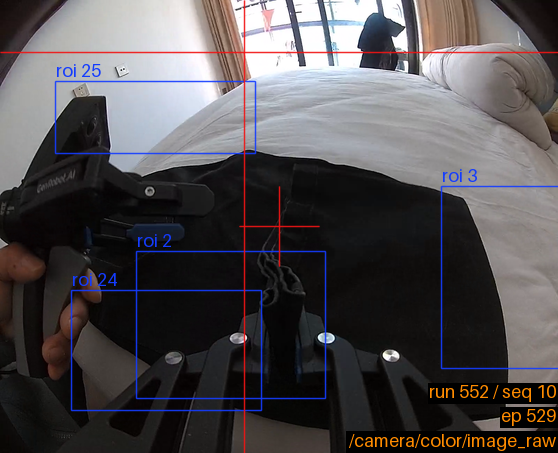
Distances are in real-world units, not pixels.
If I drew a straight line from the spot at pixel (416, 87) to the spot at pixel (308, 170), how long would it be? 653 millimetres
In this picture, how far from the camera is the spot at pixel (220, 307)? 141 millimetres
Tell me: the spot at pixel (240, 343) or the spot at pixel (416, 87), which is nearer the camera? The spot at pixel (240, 343)
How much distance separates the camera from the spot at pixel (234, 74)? 1638 millimetres
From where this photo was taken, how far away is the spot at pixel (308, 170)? 188 millimetres
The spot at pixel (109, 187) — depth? 65 millimetres
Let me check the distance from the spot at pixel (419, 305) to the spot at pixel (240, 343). 114 millimetres
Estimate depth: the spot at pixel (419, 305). 115 millimetres
